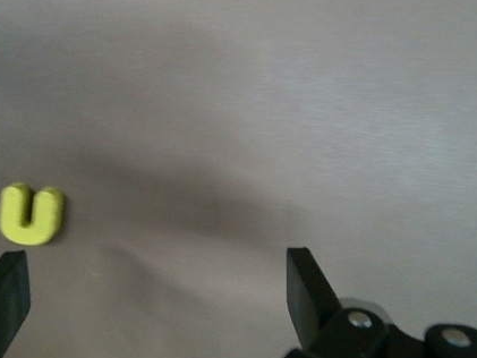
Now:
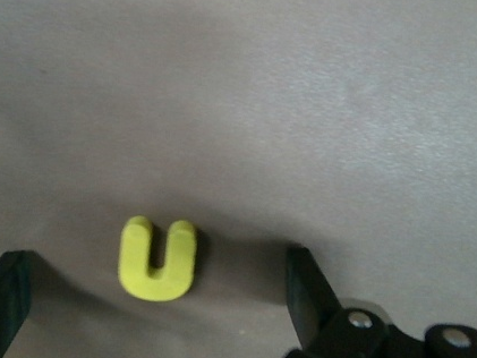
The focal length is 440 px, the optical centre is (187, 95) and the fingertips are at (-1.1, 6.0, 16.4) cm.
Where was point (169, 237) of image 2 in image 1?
[37, 198]
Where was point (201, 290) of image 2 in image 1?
[62, 238]
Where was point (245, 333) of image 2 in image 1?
[98, 275]
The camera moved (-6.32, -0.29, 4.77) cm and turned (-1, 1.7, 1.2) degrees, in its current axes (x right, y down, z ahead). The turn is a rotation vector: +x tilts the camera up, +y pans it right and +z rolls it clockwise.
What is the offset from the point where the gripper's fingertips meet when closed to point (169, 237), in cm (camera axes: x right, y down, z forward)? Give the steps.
Same point in image 1: (37, 198)
Lens distortion: small
Corrected for the turn = (37, 198) rotated by (1, -1.7, -1.2) degrees = (25, 194)
Shift in x = 25 - 169 = -144 px
Pixels from centre = 25 - 187 = -162 px
Depth = (focal length · move right - pixels from centre · move ahead) / shift = (440 · (-6.32) - (-162) · 4.77) / (-144) = (-2780.8 - (-772.74)) / (-144) = -2008.06 / (-144) = 13.9 cm
Right of the camera = (x - centre x) · depth / focal length = (169 - 187) · 13.9 / 440 = -0.6 cm
Down from the camera = (y - centre y) · depth / focal length = (237 - 95) · 13.9 / 440 = 4.5 cm
From the fingertips = (right, down, depth) - fingertips = (-0.6, 4.5, 13.9) - (-1.1, 6.0, 16.4) = (0.5, -1.5, -2.5) cm
If I closed now, would that point be between the fingertips? maybe
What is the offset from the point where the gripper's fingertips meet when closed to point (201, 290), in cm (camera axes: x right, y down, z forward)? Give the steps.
Same point in image 1: (62, 238)
Lens distortion: small
Corrected for the turn = (62, 238) rotated by (1, -1.7, -1.2) degrees = (51, 233)
Shift in x = 51 - 201 = -150 px
Pixels from centre = 51 - 187 = -136 px
Depth = (focal length · move right - pixels from centre · move ahead) / shift = (440 · (-6.32) - (-136) · 4.77) / (-150) = (-2780.8 - (-648.72)) / (-150) = -2132.08 / (-150) = 14.2 cm
Right of the camera = (x - centre x) · depth / focal length = (201 - 187) · 14.2 / 440 = 0.5 cm
Down from the camera = (y - centre y) · depth / focal length = (290 - 95) · 14.2 / 440 = 6.3 cm
From the fingertips = (right, down, depth) - fingertips = (0.5, 6.3, 14.2) - (-1.1, 6.0, 16.4) = (1.6, 0.3, -2.2) cm
If I closed now, would that point be between the fingertips? yes
